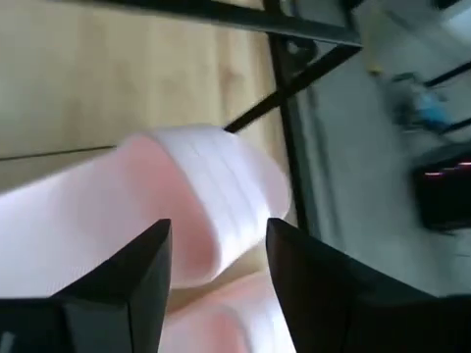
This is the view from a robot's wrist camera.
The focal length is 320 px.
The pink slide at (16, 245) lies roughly 0.103 m from the fingertips.
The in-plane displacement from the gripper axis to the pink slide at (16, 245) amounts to 0.094 m to the left and 0.027 m down.
